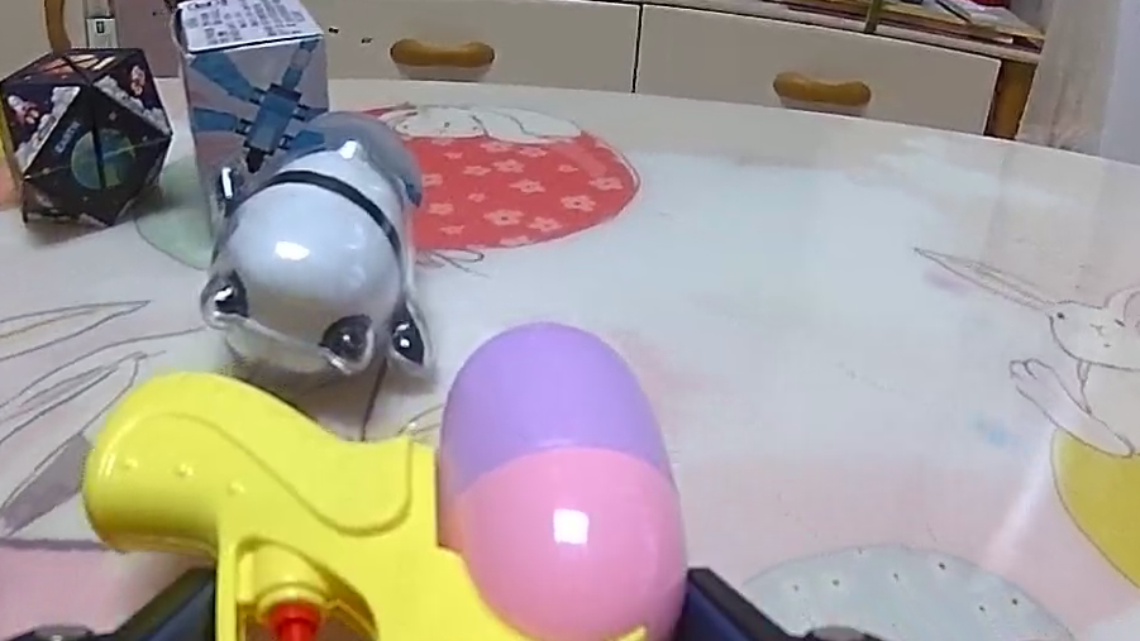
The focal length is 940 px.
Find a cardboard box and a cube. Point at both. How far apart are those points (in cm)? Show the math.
Cardboard box: at (252, 53), depth ≈ 25.6 cm
Cube: at (82, 116), depth ≈ 27.6 cm
Difference in the image plane ≈ 6.1 cm
Depth difference = 27.6 - 25.6 = 2.0 cm
Straight-line distance = √(difference in the image plane² + depth difference²) = √(6.1² + 2.0²) = 6.4 cm
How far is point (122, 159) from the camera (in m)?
0.289
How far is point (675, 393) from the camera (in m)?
0.227
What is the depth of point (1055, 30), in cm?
101.5
